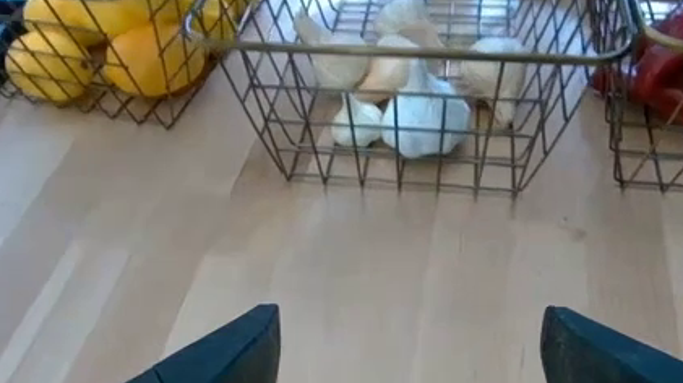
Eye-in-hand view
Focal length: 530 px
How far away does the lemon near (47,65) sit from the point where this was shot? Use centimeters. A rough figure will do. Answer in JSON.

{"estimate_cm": 39}

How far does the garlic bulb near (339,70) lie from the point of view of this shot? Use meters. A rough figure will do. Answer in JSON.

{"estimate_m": 0.38}

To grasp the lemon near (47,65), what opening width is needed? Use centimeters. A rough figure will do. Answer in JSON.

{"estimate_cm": 6}

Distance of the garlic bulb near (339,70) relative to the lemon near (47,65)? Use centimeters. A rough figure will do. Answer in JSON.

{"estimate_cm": 22}

